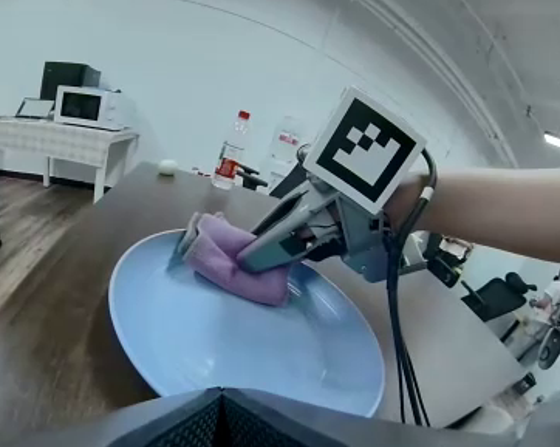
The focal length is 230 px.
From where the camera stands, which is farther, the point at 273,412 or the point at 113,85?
the point at 113,85

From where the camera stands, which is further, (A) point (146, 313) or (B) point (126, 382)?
(A) point (146, 313)

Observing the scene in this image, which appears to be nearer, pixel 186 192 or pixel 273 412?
pixel 273 412

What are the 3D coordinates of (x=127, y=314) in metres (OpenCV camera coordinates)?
(-0.105, 0.062, 0.131)

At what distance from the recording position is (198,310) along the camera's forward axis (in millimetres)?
186

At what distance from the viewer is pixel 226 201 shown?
23.00 inches

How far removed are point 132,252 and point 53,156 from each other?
67.81 inches

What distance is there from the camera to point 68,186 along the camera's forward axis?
2.068m

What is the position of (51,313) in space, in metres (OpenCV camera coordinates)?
(-0.165, 0.059, 0.110)

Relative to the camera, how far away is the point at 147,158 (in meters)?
2.296

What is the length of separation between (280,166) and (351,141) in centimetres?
262.3

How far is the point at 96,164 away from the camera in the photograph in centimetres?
126.4

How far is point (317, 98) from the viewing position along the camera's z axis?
2745 millimetres

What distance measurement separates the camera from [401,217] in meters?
0.183

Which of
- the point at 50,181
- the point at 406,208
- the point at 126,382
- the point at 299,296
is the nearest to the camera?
the point at 126,382

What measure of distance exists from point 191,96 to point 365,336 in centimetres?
271.7

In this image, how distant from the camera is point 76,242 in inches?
7.67

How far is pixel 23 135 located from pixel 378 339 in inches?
81.37

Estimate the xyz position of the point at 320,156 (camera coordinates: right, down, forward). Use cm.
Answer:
(2.8, -4.5, 16.6)

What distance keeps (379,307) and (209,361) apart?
12.27 inches

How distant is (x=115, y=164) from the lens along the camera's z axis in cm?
217.4

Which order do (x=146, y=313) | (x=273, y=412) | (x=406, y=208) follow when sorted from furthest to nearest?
(x=406, y=208)
(x=146, y=313)
(x=273, y=412)

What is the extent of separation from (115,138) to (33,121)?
24.35 inches
